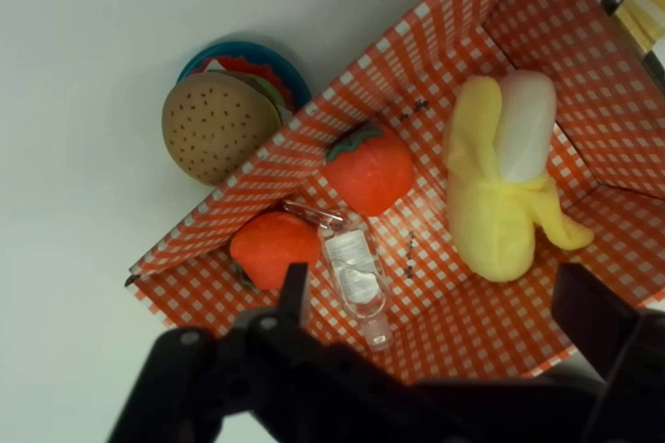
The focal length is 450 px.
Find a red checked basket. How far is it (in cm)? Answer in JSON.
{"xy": [643, 186], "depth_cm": 25.0}
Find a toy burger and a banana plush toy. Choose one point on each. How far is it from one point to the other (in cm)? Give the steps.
Toy burger: at (238, 94), depth ~ 24.3 cm
Banana plush toy: at (503, 200), depth ~ 24.2 cm
Gap across the image ~ 15.3 cm
Depth gap = 24.3 - 24.2 = 0.1 cm
Straight-line distance = sqrt(gap across the image**2 + depth gap**2) = sqrt(15.3**2 + 0.1**2) = 15.3 cm
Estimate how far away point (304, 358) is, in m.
0.095
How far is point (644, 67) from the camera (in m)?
0.188
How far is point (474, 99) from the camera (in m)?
0.226
